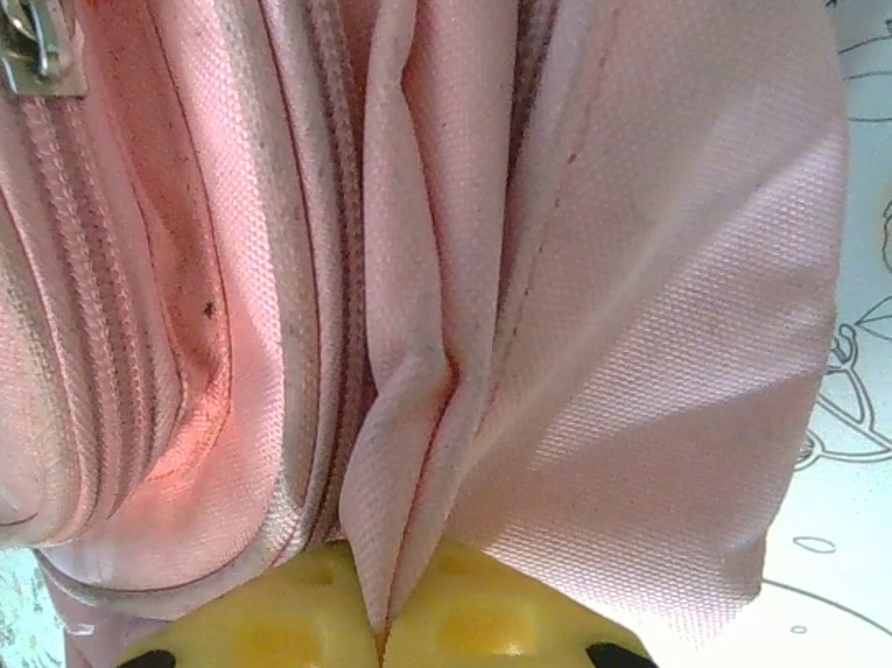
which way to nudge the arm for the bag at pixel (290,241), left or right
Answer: left
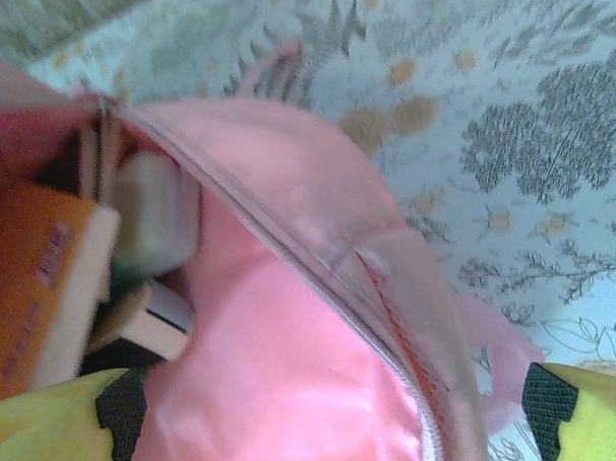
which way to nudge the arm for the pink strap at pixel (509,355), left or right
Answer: right
